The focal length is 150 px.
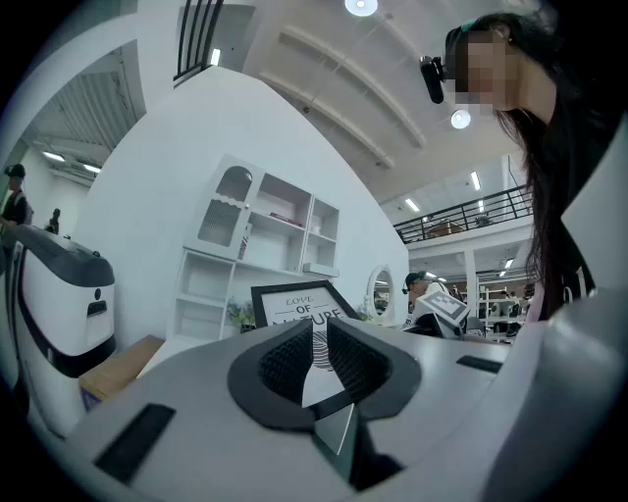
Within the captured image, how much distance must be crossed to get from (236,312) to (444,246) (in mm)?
4428

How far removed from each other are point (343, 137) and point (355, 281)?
4939 millimetres

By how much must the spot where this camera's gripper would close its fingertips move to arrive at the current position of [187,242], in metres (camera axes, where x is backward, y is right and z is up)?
(-0.523, -0.672, 0.087)

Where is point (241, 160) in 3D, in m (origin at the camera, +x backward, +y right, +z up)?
(-0.856, -0.497, 0.603)

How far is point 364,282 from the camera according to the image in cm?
163.4

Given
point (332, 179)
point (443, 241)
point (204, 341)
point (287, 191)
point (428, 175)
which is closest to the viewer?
point (204, 341)

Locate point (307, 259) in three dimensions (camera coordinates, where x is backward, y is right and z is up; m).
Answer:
(-1.260, -0.066, -0.087)

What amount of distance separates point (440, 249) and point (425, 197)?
9.121 ft

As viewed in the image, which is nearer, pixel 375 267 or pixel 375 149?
pixel 375 267

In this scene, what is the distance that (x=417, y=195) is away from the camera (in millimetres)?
4815

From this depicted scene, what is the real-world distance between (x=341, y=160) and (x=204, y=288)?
212.0 centimetres

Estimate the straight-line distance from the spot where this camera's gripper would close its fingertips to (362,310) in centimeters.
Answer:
157.0

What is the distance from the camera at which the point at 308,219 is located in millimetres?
1087

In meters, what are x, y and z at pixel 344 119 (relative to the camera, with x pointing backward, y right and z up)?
(-3.858, 0.961, 4.243)

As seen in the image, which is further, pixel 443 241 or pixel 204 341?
pixel 443 241

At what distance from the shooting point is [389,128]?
12.651ft

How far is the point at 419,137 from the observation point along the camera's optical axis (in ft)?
12.285

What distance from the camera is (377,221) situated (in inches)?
79.01

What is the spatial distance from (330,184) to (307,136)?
2.353 feet

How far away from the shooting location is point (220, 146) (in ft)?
3.337

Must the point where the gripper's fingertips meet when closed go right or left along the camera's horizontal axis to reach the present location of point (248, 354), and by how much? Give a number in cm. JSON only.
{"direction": "left", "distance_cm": 4.1}

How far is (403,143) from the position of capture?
4122 mm

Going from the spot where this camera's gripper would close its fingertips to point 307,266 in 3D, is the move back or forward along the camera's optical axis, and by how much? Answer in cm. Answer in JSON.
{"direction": "forward", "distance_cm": 83.9}

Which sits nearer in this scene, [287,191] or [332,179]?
[287,191]

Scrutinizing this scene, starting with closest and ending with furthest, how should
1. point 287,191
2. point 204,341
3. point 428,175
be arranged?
point 204,341
point 287,191
point 428,175

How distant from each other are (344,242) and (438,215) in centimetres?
418.8

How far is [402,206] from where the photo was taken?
5.497 meters
